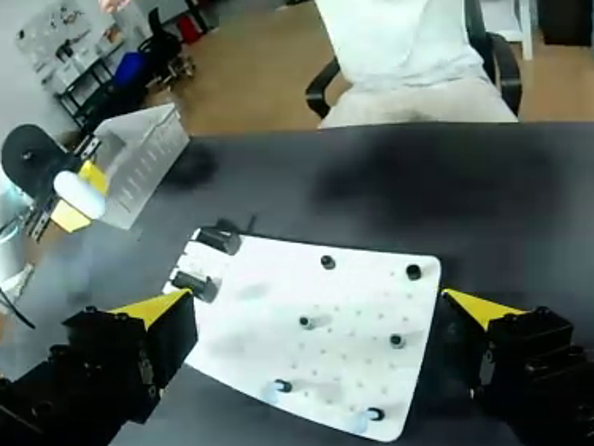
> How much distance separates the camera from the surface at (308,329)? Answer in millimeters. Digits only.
286
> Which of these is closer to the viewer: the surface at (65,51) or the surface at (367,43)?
surface at (367,43)
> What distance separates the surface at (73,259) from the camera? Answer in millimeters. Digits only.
552
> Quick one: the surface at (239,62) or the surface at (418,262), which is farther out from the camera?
surface at (239,62)
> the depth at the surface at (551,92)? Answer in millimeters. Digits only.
1177
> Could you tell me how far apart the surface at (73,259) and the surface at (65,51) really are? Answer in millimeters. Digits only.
4238
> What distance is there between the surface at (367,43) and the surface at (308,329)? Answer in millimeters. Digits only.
668
